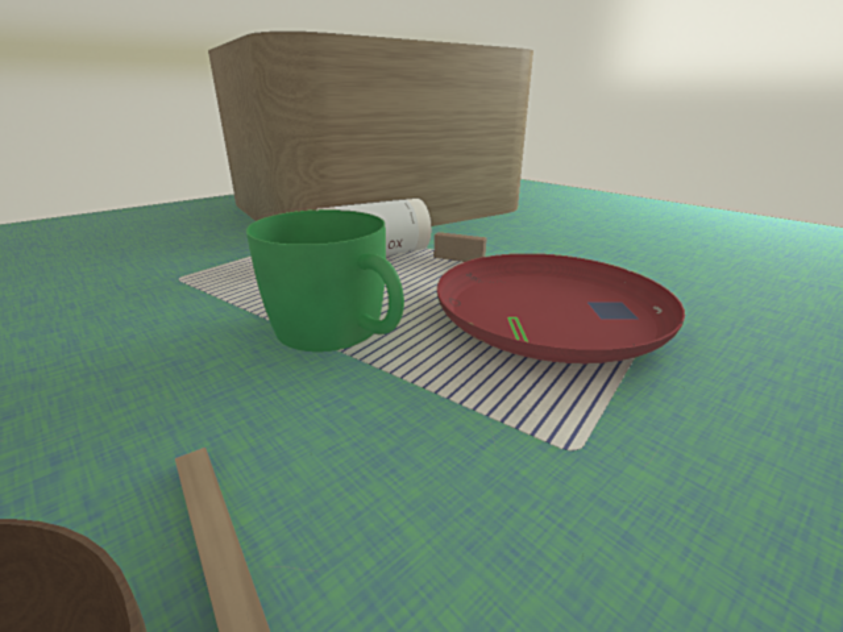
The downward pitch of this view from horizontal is 26 degrees.
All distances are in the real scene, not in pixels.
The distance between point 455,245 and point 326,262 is 22 centimetres.
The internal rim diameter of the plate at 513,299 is 18 centimetres.
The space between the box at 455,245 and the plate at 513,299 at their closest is 4 centimetres.
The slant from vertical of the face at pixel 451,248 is 0 degrees.
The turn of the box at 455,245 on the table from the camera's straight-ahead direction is 68 degrees.
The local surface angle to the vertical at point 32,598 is 17 degrees.
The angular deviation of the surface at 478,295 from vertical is 90 degrees.
